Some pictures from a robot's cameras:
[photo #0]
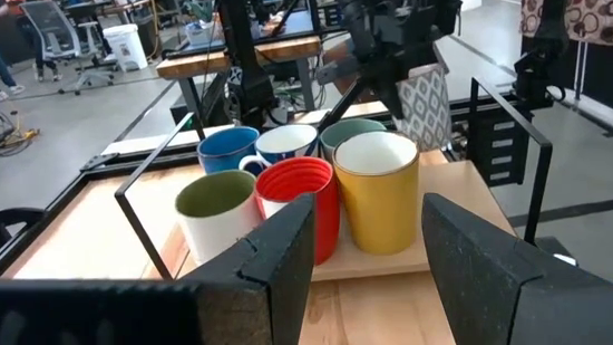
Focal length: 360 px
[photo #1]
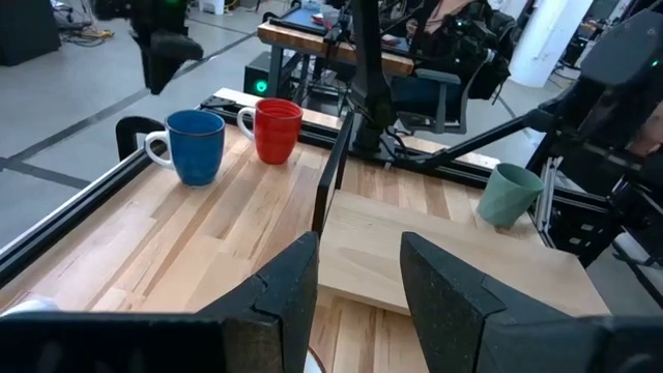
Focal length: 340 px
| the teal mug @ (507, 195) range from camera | 23.6 inches. |
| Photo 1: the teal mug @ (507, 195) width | 3.3 inches. |
